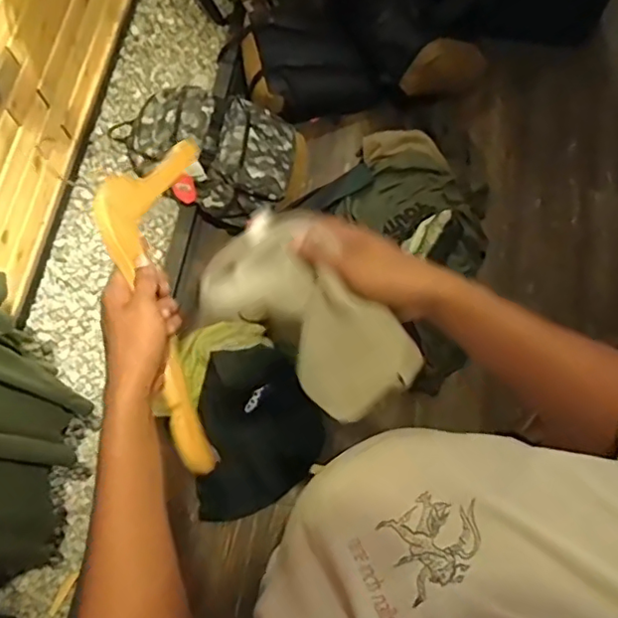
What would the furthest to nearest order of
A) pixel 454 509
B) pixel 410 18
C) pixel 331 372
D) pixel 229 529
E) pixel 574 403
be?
pixel 410 18
pixel 229 529
pixel 331 372
pixel 574 403
pixel 454 509

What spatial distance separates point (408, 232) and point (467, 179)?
459mm

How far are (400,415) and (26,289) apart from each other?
1.050m

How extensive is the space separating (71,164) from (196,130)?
0.397 m

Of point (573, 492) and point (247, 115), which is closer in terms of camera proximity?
point (573, 492)

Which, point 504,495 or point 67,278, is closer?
point 504,495

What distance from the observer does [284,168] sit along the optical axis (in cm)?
157.6

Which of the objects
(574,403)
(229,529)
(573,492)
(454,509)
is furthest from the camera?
(229,529)

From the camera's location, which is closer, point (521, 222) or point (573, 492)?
point (573, 492)

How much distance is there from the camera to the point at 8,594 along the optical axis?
4.372 feet

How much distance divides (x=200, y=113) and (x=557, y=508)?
4.538ft

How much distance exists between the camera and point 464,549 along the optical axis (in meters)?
0.333

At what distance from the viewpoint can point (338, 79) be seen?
1885 mm

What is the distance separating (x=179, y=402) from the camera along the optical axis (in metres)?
0.556

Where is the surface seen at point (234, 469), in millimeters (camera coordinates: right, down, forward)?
(-182, 395, 1431)

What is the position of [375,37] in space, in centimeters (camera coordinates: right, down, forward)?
(19.7, -81.0, 173.0)

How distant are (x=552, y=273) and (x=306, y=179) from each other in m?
0.776

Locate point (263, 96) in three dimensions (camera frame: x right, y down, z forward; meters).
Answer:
(-0.128, -0.603, 1.649)

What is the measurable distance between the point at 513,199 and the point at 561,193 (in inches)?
6.91

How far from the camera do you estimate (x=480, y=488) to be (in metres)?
0.369

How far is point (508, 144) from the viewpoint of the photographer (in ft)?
5.843

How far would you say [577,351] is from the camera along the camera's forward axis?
0.485 m

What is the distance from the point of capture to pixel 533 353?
49.2 centimetres
